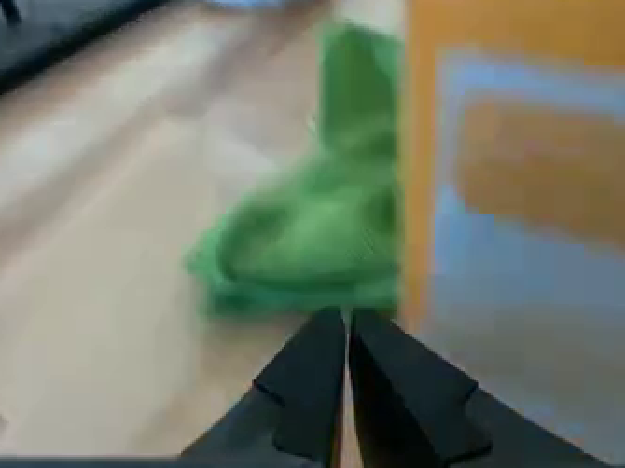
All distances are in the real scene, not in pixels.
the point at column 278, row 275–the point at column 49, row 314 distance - 9.5 cm
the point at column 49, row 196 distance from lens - 29.6 cm
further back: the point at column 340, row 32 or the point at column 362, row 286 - the point at column 340, row 32
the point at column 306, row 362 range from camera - 8.1 cm
